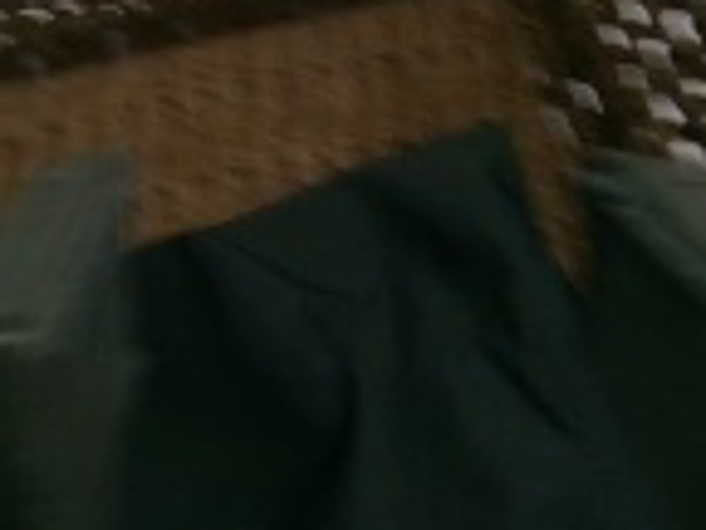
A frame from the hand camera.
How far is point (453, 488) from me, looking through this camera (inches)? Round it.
11
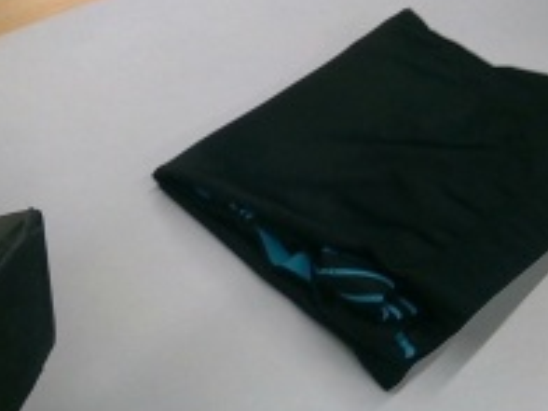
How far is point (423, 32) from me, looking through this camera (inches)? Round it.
14
